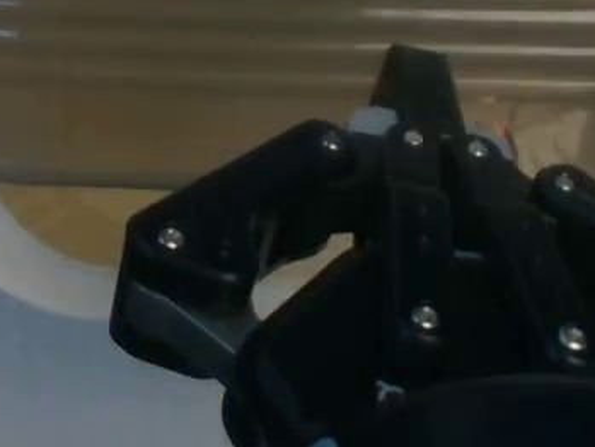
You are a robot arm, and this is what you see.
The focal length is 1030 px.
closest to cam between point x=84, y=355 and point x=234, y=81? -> point x=234, y=81
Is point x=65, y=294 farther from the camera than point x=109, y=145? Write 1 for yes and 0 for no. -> 1
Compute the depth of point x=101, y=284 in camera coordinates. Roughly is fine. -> 40 cm.
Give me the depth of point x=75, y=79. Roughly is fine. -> Its depth is about 29 cm.
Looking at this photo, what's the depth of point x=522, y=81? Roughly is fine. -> Approximately 29 cm.
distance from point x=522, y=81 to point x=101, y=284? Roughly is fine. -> About 18 cm, straight-line.
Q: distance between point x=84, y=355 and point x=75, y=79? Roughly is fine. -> 27 cm or so.
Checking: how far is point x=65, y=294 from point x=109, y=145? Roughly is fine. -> Approximately 11 cm.
